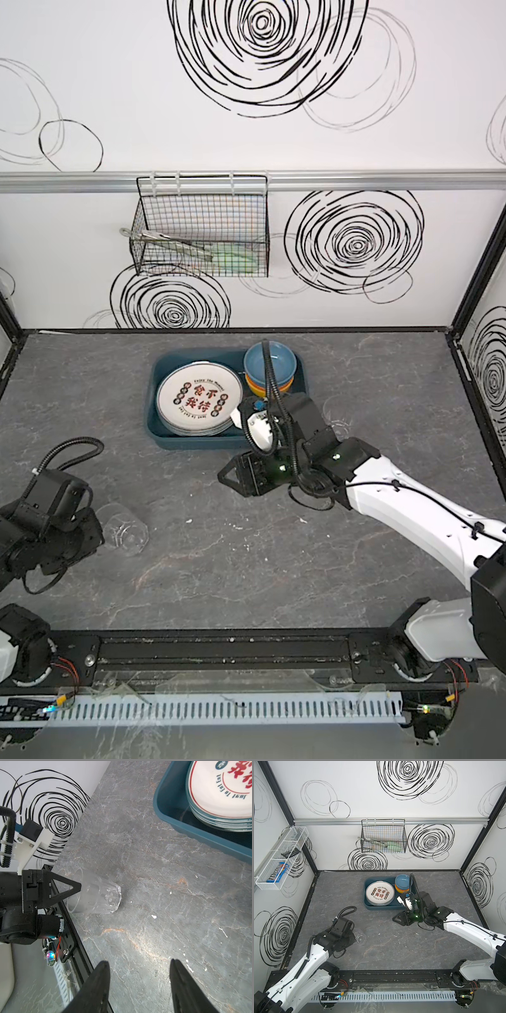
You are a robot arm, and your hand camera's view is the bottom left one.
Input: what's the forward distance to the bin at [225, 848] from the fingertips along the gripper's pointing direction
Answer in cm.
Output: 10.8 cm.
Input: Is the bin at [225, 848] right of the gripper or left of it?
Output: Right.
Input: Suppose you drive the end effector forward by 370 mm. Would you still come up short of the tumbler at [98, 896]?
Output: No.
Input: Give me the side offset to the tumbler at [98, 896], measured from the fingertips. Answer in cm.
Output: Left: 7.9 cm.
